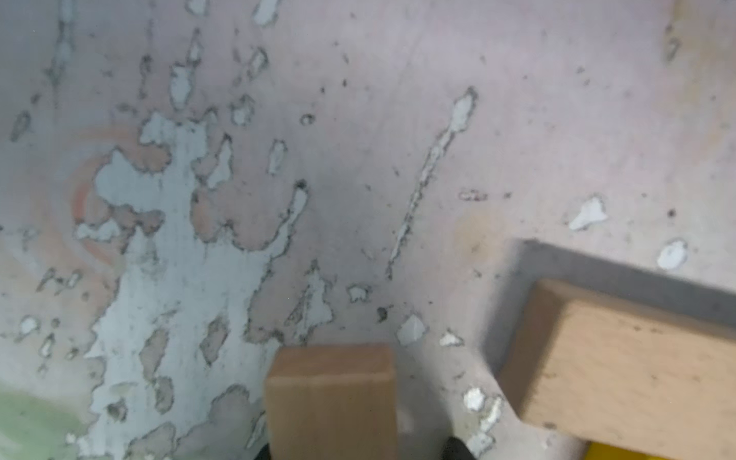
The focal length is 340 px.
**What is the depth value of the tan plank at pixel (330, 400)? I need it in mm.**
About 72 mm

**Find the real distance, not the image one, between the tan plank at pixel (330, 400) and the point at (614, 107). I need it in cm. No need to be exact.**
About 8 cm

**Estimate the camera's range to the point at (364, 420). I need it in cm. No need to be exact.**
About 7 cm

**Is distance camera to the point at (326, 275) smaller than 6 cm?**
No

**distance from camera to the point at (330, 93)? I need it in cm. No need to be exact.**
About 7 cm

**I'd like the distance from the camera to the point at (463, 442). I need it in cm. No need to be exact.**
About 9 cm

